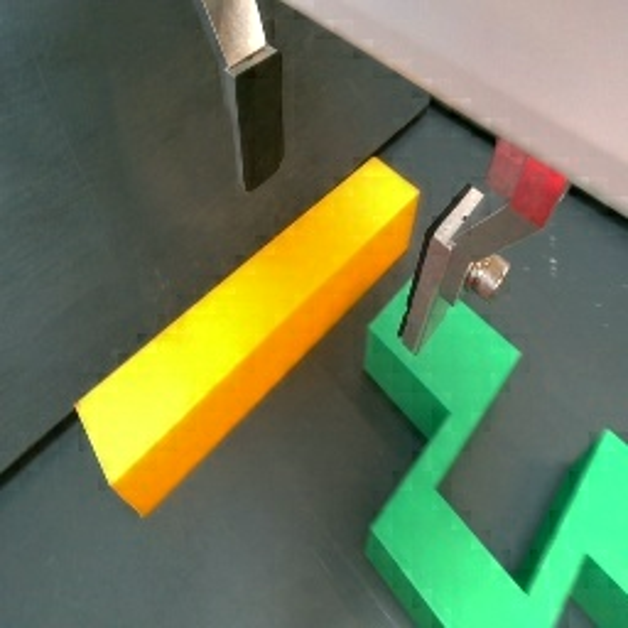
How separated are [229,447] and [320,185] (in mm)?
151

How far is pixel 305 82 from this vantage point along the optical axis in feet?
0.87

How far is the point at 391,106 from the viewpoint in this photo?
307mm

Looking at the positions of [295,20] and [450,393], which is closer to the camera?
[450,393]

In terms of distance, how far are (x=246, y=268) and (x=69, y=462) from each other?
0.12 metres

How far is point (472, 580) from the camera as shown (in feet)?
0.46

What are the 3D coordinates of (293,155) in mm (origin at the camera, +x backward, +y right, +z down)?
(-262, -9, -82)

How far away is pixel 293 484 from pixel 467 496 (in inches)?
3.33

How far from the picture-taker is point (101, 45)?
200 millimetres

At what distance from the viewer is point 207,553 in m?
0.17

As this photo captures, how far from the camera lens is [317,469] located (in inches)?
7.58

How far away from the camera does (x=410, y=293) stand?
0.13 meters

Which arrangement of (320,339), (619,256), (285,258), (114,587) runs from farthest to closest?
(619,256)
(320,339)
(285,258)
(114,587)

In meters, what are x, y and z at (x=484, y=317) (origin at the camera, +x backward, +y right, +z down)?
(-0.234, 0.109, 0.000)

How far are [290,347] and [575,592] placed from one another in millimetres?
151

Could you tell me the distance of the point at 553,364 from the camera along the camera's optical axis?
21.8 cm

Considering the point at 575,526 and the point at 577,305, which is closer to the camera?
the point at 575,526

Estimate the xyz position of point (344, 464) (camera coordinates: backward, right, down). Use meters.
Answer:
(-0.193, 0.019, 0.056)

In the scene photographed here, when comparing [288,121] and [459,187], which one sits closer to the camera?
[288,121]

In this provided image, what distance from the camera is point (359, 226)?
8.65 inches

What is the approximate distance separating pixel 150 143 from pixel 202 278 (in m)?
0.06

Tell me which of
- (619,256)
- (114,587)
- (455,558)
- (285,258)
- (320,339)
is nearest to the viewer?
(455,558)

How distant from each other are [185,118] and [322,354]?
13.1 centimetres
